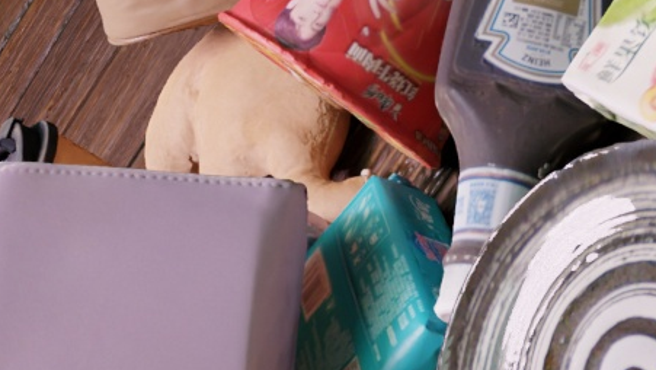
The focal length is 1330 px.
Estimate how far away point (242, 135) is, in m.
0.771
